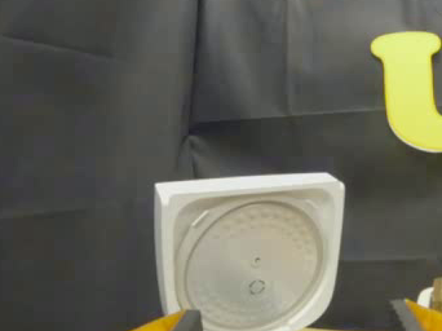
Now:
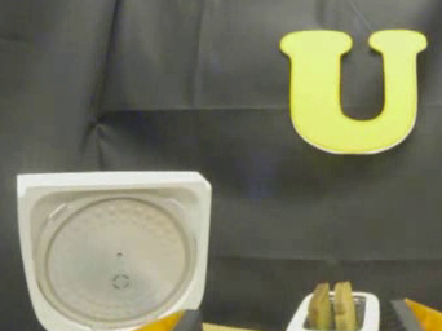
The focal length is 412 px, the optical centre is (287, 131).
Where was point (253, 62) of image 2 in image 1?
[344, 67]
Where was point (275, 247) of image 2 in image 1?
[374, 249]
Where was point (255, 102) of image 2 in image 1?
[349, 106]
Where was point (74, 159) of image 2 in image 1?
[172, 172]
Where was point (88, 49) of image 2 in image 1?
[174, 62]
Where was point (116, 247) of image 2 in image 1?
[253, 251]
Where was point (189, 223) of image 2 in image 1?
[323, 224]
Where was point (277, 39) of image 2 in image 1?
[366, 43]
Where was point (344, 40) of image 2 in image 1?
[433, 40]
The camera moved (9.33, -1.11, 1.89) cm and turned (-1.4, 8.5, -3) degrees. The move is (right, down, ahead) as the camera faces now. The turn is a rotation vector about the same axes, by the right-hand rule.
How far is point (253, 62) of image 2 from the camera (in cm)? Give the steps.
Same point in image 1: (344, 67)
Lens distortion: too large to triangulate
Estimated depth ≈ 104.0 cm
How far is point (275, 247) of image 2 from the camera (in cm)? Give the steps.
Same point in image 1: (374, 249)
Lens distortion: too large to triangulate
Estimated depth ≈ 95.9 cm
